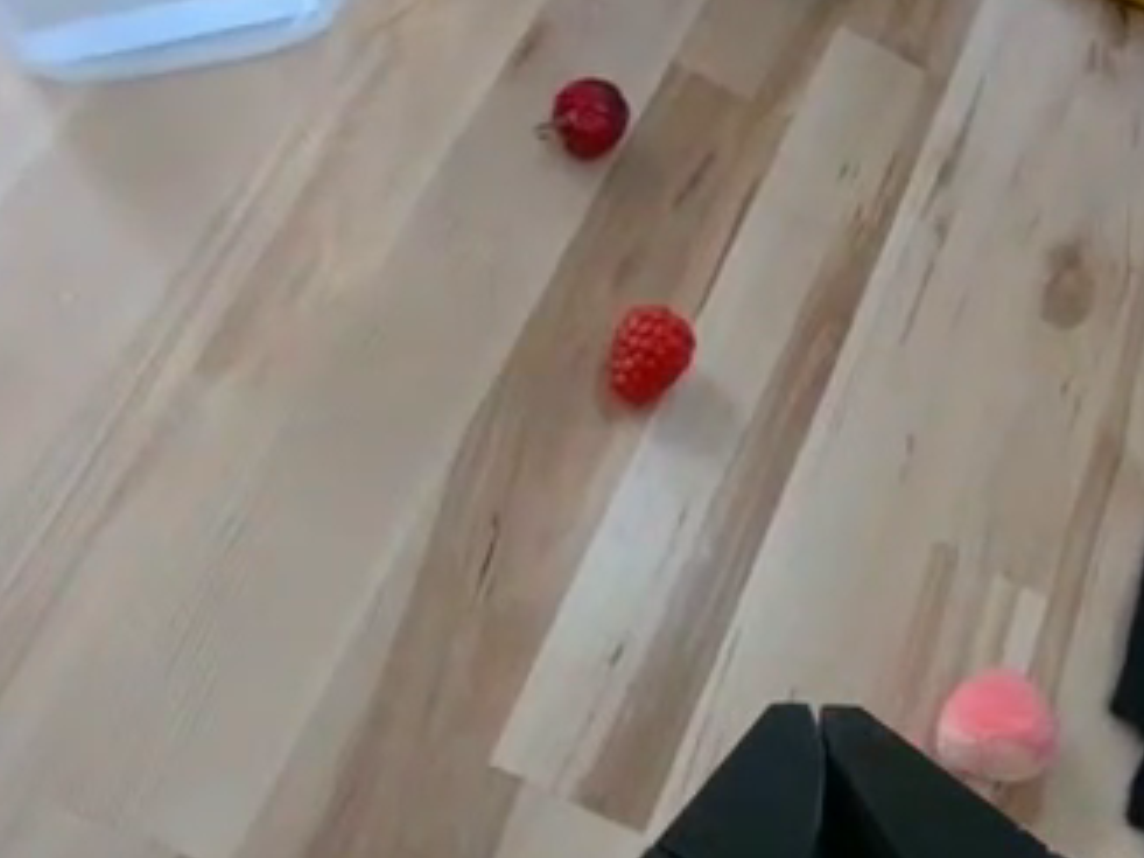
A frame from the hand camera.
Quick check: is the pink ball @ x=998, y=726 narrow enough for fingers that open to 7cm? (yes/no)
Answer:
yes
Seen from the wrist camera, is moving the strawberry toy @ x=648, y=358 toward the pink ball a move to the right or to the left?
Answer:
right
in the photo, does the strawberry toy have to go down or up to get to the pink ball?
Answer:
down
